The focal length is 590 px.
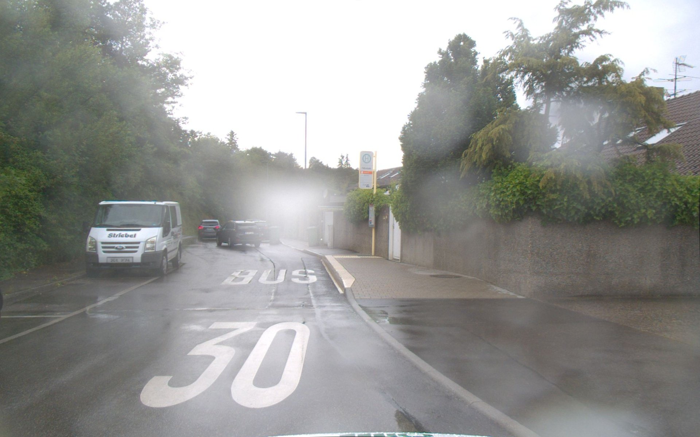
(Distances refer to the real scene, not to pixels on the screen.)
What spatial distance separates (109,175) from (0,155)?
434cm

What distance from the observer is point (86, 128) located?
1982cm

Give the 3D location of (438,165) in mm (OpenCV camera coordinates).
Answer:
(2001, -1135, 14187)

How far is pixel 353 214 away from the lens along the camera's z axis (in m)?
23.7

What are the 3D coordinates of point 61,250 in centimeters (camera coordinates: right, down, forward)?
(-915, 105, 1826)

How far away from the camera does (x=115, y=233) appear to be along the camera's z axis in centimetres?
1504

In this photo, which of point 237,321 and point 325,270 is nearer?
point 237,321

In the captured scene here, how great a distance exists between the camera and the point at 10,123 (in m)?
18.4

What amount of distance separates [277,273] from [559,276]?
309 inches

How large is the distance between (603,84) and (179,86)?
2808 centimetres

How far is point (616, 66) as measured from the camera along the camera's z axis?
11746 millimetres

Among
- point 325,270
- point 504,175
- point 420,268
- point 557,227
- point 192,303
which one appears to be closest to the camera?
point 192,303

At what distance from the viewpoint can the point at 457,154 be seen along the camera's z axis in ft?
45.2

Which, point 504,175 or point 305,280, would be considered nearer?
point 504,175

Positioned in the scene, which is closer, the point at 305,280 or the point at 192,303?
the point at 192,303

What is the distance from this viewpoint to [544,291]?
11.3m

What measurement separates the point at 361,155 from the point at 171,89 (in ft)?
56.2

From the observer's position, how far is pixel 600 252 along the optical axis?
37.4ft

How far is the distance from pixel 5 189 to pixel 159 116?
627 inches

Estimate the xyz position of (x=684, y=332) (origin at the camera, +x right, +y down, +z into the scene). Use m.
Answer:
(4.42, 1.51, 7.91)

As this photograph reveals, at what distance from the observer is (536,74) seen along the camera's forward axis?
11.3 meters

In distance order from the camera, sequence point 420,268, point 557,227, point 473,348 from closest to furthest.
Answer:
point 557,227 < point 473,348 < point 420,268

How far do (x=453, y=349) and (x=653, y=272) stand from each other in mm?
4595
